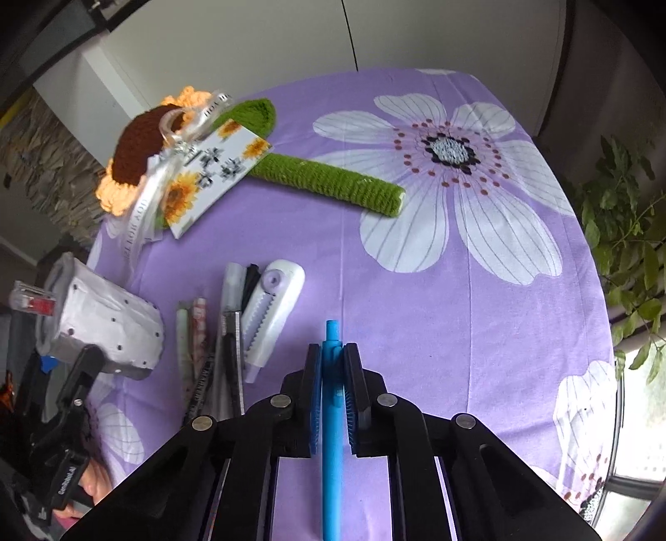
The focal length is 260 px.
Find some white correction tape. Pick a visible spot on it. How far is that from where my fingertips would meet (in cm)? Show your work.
Where the fingertips would meet: pixel (333, 355), depth ≈ 12.9 cm
White correction tape: pixel (271, 308), depth ≈ 14.5 cm
Forward = object depth − fingertip depth = 14.5 − 12.9 = 1.6 cm
Right of the fingertips ≈ -3.5 cm
Down from the fingertips ≈ -2.3 cm
Straight-line distance = √(forward² + right² + down²) = √(1.6² + (-3.5)² + (-2.3)²) = 4.5 cm
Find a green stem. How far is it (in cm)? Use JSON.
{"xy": [329, 183], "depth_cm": 16.8}
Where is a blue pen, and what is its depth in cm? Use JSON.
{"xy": [333, 420], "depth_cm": 11.1}
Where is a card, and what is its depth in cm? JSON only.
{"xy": [212, 175], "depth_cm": 18.8}
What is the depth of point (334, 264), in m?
0.164
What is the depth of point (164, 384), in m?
0.155
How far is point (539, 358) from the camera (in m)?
0.113
